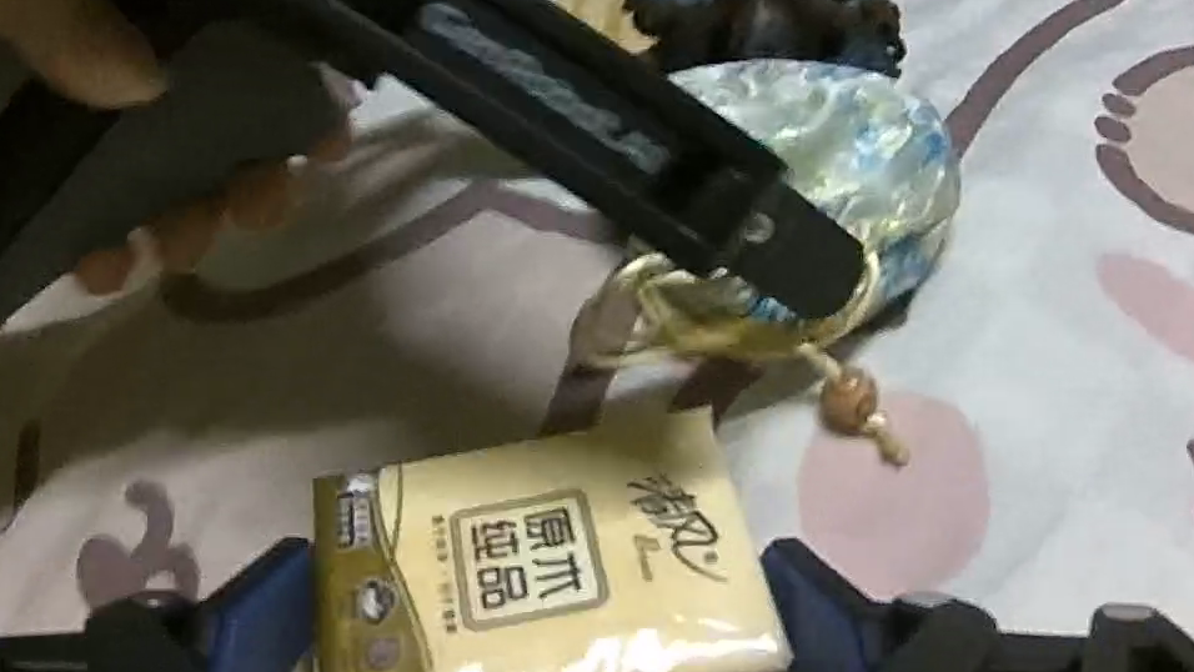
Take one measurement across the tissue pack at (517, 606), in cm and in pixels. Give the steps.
Actual size ≈ 6.1 cm
Edges: (315, 649), (761, 555)
Size in pixels = √((761 − 315)² + (649 − 555)²) = 456 px
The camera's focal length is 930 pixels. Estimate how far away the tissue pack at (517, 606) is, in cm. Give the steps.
Depth = focal length × actual size ÷ size in pixels = 930 × 6.1 ÷ 456 = 12.4 cm
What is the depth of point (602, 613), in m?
0.117
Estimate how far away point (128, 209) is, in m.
0.161
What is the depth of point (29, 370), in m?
0.226
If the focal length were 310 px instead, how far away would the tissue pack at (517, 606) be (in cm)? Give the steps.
Depth = focal length × actual size ÷ size in pixels = 310 × 6.1 ÷ 456 = 4.1 cm
